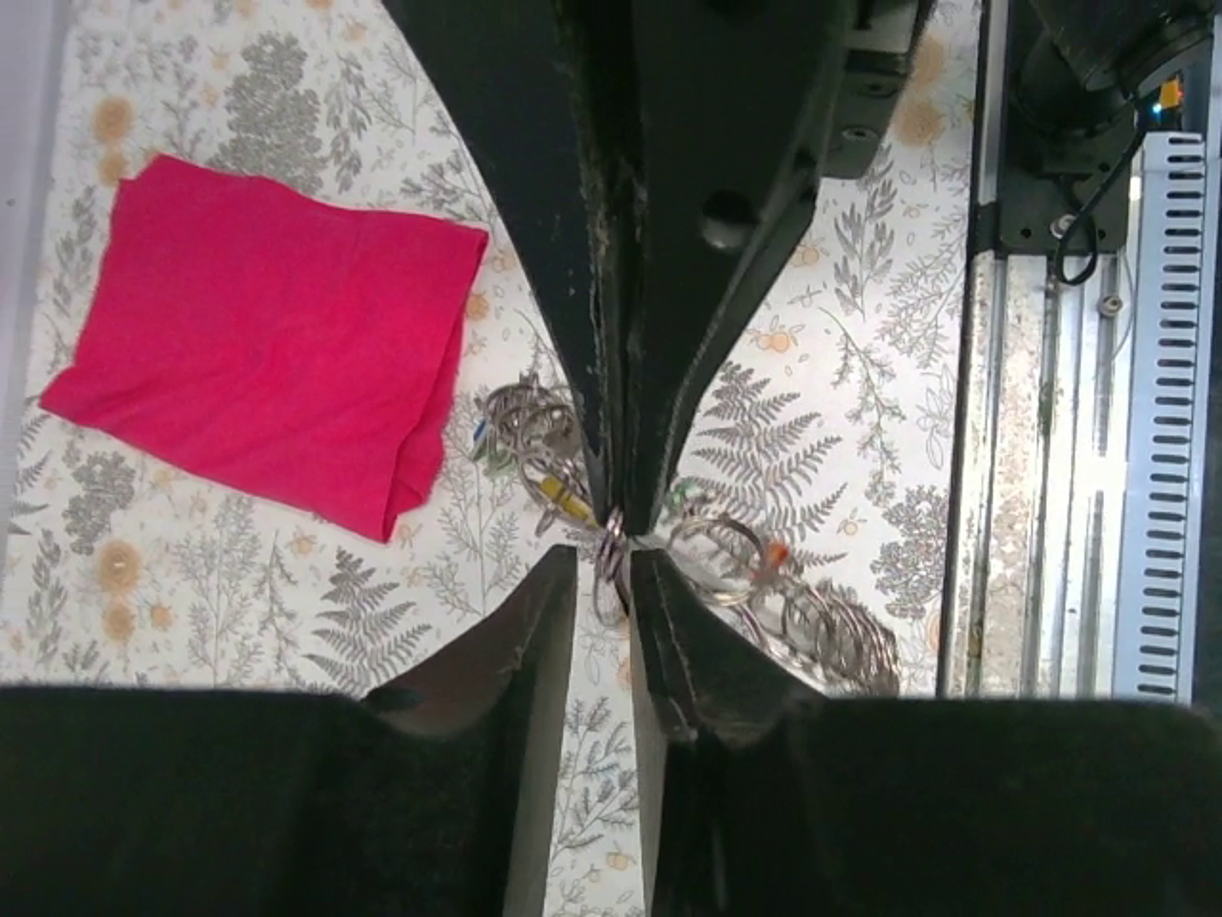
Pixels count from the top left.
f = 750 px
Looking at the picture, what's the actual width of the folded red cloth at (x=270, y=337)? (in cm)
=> 21.7 cm
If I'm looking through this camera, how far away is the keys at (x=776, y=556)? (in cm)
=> Its depth is about 46.7 cm.
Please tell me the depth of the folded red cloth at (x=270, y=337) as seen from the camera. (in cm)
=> It's roughly 52.9 cm from the lens.
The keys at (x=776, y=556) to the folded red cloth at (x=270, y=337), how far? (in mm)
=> About 384 mm.
